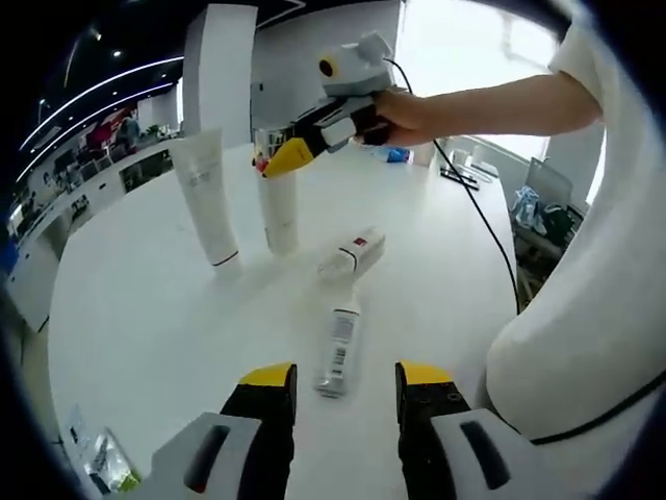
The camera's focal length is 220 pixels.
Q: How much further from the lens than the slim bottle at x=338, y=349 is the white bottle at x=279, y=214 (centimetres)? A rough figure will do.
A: 5 cm.
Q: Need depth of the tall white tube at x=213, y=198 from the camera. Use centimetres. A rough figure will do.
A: Around 20 cm.
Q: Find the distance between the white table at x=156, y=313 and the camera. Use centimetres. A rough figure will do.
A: Its depth is about 21 cm.
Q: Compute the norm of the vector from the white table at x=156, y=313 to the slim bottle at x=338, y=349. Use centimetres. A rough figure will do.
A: Approximately 24 cm.
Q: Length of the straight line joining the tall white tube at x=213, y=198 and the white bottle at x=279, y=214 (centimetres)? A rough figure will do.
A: Approximately 8 cm.
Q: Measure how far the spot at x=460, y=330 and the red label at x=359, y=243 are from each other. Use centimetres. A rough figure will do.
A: Somewhere around 18 cm.
